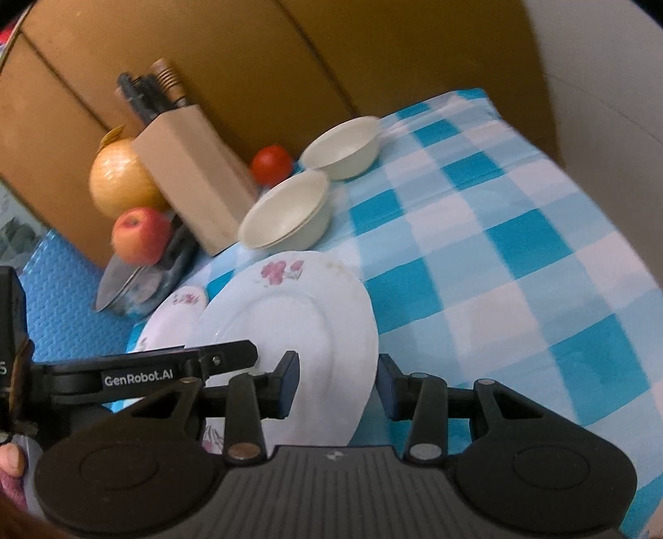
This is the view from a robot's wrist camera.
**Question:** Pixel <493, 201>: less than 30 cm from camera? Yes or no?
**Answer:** Yes.

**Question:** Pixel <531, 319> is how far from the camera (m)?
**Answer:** About 0.169 m.

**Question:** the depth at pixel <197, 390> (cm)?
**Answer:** About 8.2 cm.

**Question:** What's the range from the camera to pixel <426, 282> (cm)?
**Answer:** About 23.0 cm.

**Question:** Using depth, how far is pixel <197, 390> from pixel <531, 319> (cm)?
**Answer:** About 18.9 cm.

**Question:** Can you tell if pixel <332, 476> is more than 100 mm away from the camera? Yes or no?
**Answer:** No.

